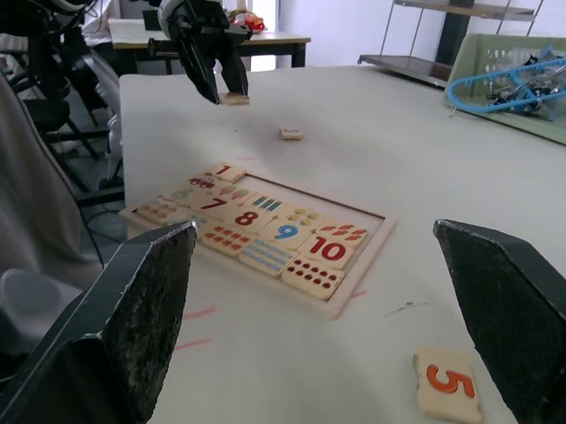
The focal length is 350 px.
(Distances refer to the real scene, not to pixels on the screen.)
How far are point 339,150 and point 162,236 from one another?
36.1 cm

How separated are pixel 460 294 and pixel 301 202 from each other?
0.749ft

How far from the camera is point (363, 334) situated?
197mm

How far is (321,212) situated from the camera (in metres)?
0.300

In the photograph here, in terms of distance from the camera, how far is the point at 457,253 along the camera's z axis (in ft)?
0.295

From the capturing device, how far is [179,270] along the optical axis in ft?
0.290

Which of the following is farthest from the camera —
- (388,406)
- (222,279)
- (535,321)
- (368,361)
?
(222,279)

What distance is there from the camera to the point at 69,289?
0.426 meters

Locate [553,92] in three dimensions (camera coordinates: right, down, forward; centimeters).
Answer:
(40.6, -17.8, 50.8)

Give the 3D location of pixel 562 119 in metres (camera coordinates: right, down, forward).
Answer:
(0.420, -0.137, 0.507)

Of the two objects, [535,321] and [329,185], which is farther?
[329,185]

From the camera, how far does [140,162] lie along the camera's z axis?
15.21 inches

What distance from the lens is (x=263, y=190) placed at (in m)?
0.332

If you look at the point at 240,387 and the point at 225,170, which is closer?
the point at 240,387

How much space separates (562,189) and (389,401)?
1.017 feet

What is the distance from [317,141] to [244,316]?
0.288m

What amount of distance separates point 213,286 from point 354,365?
0.329 feet

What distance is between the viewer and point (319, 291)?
218 millimetres

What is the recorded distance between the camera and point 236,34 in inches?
13.61

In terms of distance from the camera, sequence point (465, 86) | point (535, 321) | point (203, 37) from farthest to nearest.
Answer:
point (465, 86), point (203, 37), point (535, 321)

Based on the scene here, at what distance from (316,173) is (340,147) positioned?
0.264 ft

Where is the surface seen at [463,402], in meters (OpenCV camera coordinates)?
(0.085, 0.089, 0.158)

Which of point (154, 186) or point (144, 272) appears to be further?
point (154, 186)
